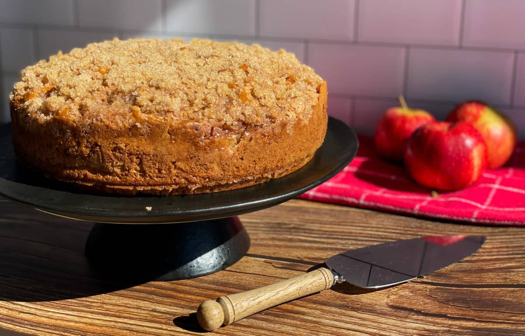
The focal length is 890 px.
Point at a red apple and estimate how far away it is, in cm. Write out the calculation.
Pixel: (446, 155)
Edge pixels: (404, 157), (485, 154)
Size in pixels = √((485 - 404)² + (157 - 154)²) = 81 px
Real size ≈ 7.9 cm
Depth = focal length · real size / size in pixels = 890 · 7.9 / 81 = 86.8 cm
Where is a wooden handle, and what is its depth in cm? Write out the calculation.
Pixel: (260, 298)
Edge pixels: (197, 319), (332, 275)
Size in pixels = √((332 - 197)² + (319 - 275)²) = 142 px
Real size ≈ 9.9 cm
Depth = focal length · real size / size in pixels = 890 · 9.9 / 142 = 62.0 cm
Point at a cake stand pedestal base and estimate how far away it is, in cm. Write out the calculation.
Pixel: (166, 249)
Edge pixels: (85, 254), (249, 243)
Size in pixels = √((249 - 85)² + (254 - 243)²) = 164 px
Real size ≈ 12.7 cm
Depth = focal length · real size / size in pixels = 890 · 12.7 / 164 = 68.9 cm
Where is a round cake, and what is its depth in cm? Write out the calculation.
Pixel: (167, 115)
Edge pixels: (12, 118), (325, 112)
Size in pixels = √((325 - 12)² + (118 - 112)²) = 313 px
Real size ≈ 22.3 cm
Depth = focal length · real size / size in pixels = 890 · 22.3 / 313 = 63.4 cm
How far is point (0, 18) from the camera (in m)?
1.174
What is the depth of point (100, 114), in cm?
61.8
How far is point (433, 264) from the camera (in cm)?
70.4
